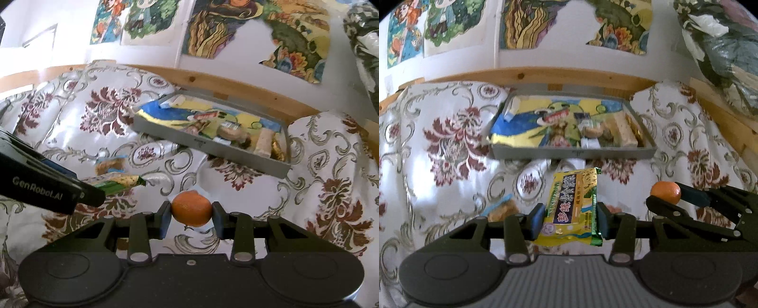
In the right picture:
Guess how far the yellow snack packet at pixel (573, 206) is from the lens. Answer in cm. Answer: Maybe 14.0 centimeters.
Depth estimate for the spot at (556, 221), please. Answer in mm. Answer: Its depth is about 128 millimeters.
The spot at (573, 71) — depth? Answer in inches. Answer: 19.6 inches or so.
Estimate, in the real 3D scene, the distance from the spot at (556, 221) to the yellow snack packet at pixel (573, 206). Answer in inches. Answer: Just about 0.8 inches.
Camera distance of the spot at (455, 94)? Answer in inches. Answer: About 13.5 inches from the camera.
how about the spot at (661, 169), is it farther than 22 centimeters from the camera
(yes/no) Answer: Yes.
